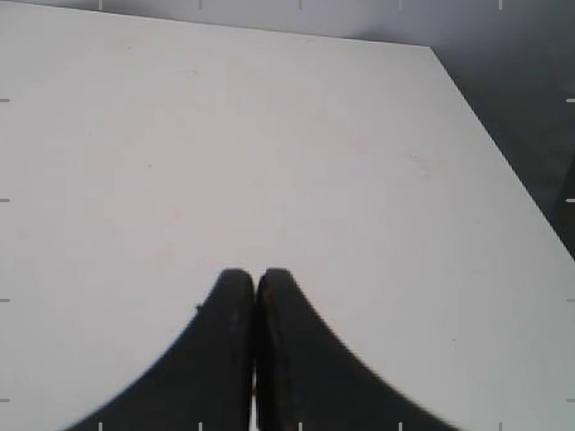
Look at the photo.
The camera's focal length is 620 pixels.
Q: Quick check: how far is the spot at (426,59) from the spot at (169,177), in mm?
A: About 387 mm, straight-line.
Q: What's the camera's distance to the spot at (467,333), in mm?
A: Depth: 376 mm.
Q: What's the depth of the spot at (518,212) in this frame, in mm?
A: 488 mm.
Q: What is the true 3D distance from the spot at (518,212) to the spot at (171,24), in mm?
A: It comes to 412 mm.
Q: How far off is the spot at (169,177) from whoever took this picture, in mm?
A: I'd say 445 mm.
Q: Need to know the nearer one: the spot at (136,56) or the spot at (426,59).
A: The spot at (136,56) is in front.
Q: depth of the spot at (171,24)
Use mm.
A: Roughly 674 mm.
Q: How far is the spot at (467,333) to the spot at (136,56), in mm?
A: Just about 400 mm.
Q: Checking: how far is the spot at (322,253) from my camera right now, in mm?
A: It's about 408 mm away.
